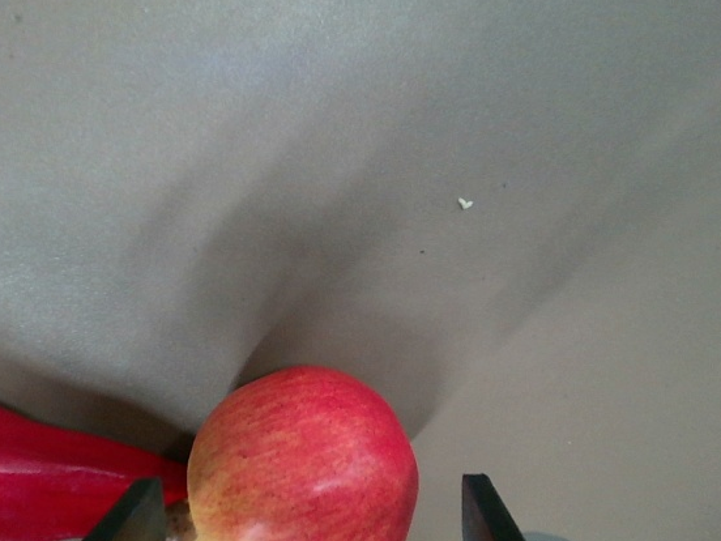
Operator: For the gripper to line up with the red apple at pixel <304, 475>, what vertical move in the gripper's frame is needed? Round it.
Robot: Shift 1 cm up to line up.
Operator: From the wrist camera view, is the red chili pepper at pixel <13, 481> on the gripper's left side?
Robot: yes
